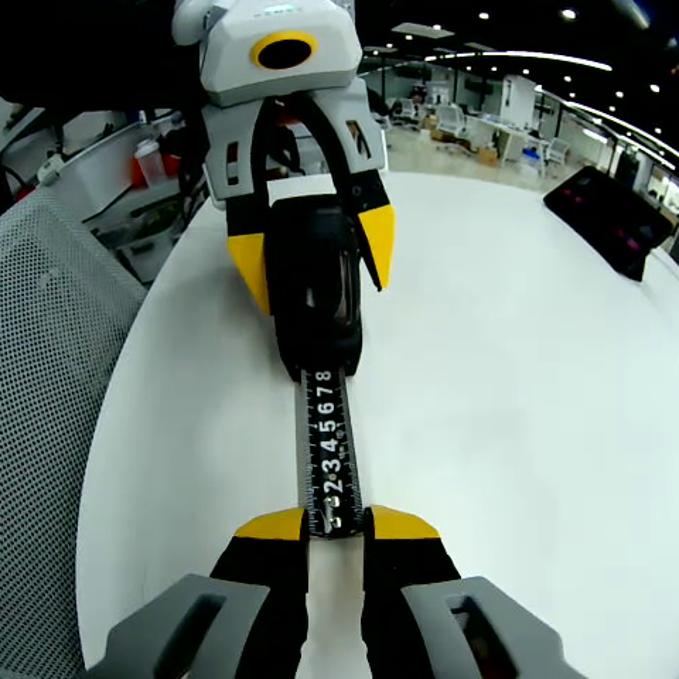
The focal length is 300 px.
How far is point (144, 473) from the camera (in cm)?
13.6
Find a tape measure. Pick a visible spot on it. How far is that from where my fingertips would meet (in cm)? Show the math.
Where the fingertips would meet: pixel (344, 496), depth: about 12.5 cm
Tape measure: pixel (331, 495), depth: about 11.7 cm
Forward = object depth - fingertip depth = 11.7 - 12.5 = -0.8 cm
Right of the fingertips: about -0.5 cm
Down from the fingertips: about -0.5 cm
Straight-line distance = sqrt(forward^2 + right^2 + down^2) = sqrt((-0.8)^2 + (-0.5)^2 + (-0.5)^2) = 1.1 cm
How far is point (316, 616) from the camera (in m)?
0.095
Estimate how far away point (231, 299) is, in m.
0.225
